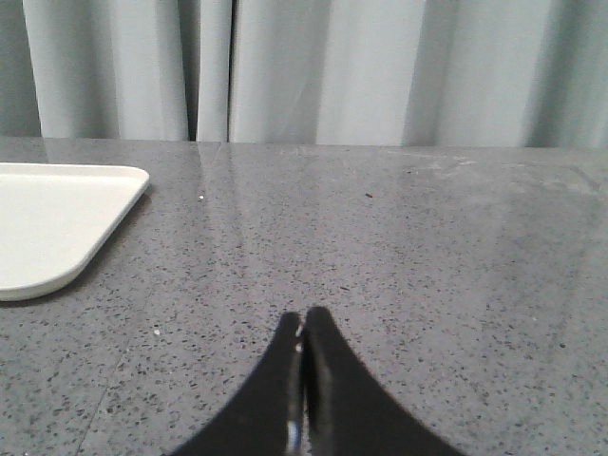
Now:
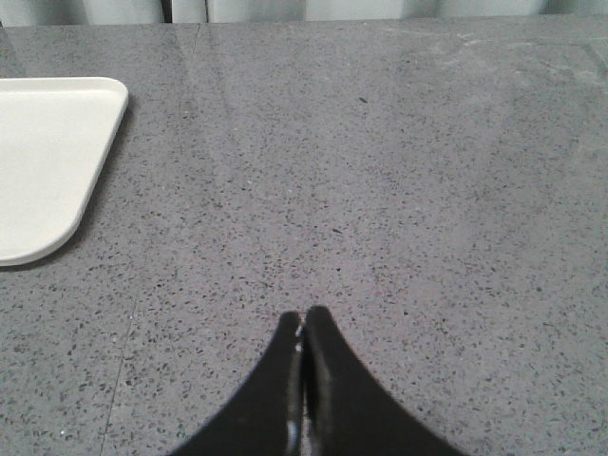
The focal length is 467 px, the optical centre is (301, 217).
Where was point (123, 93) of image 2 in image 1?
[144, 178]
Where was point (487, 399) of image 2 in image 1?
[520, 444]
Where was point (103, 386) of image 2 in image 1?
[80, 411]
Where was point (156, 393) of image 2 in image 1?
[139, 422]
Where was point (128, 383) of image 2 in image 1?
[109, 410]
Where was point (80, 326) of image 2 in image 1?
[66, 356]
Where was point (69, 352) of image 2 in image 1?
[50, 379]
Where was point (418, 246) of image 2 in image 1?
[430, 304]
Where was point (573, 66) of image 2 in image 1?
[564, 180]
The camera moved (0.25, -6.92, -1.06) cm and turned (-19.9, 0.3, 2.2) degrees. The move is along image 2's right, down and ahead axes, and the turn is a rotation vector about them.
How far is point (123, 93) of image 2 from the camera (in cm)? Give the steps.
In image 1: (144, 178)
Lens distortion: small
With the camera's turn undone = (144, 178) rotated by (19.9, -0.3, -2.2) degrees = (121, 9)
Disparity in y = 9 - 93 = -84 px
Pixels from centre = 9 - 217 = -208 px
Depth = (focal length · move down - pixels from centre · move ahead) / disparity = (467 · (-6.92) - (-208) · (-1.06)) / (-84) = (-3231.64 - 220.48) / (-84) = -3452.12 / (-84) = 41.1 cm
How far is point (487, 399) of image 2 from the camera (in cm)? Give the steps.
In image 1: (520, 444)
Lens distortion: small
With the camera's turn undone = (520, 444) rotated by (19.9, -0.3, -2.2) degrees = (502, 259)
Disparity in y = 259 - 399 = -140 px
Pixels from centre = 259 - 217 = 42 px
Depth = (focal length · move down - pixels from centre · move ahead) / disparity = (467 · (-6.92) - 42 · (-1.06)) / (-140) = (-3231.64 - (-44.52)) / (-140) = -3187.12 / (-140) = 22.8 cm
